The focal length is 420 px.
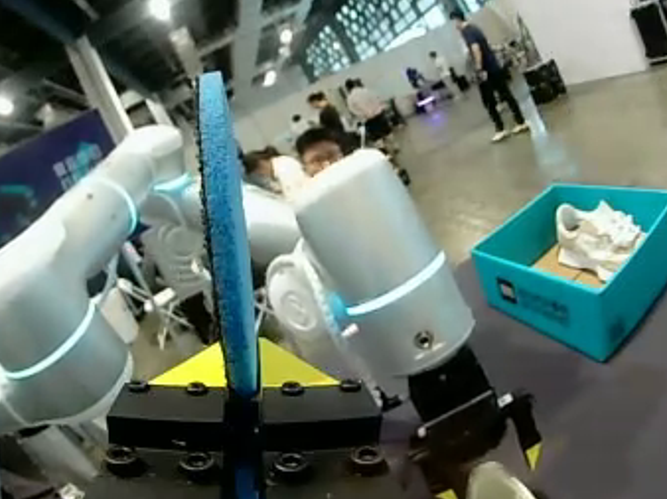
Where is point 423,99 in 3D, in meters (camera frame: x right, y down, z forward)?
(1.700, -2.615, 7.047)

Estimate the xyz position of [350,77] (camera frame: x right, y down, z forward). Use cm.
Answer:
(37.5, -298.7, 689.8)

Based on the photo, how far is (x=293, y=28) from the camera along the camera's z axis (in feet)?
22.571

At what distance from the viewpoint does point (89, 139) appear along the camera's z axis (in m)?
1.607

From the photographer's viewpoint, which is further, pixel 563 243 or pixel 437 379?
pixel 563 243

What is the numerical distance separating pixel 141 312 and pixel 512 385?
14.579 ft

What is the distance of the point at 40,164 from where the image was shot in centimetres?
149.5

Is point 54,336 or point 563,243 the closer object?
point 54,336

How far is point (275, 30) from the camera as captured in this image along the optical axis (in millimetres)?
6798

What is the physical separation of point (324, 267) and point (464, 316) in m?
0.131

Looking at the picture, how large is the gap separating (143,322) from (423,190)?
357.7 centimetres

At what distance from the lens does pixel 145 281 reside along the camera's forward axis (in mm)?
4124

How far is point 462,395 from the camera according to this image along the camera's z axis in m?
0.346

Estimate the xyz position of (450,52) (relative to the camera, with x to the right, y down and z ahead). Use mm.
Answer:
(2301, -3467, 6811)

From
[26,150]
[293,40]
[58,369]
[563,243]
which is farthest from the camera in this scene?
[293,40]

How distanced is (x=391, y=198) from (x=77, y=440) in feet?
5.609

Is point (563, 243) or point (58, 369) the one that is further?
point (563, 243)

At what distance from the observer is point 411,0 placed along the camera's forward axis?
661.4 cm

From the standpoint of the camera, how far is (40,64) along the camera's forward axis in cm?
513.7

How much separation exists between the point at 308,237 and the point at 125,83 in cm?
739.6

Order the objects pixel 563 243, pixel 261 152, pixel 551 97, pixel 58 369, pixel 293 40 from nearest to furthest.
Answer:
pixel 58 369
pixel 563 243
pixel 261 152
pixel 551 97
pixel 293 40

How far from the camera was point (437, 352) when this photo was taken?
1.095ft

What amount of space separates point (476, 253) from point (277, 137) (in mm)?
6221
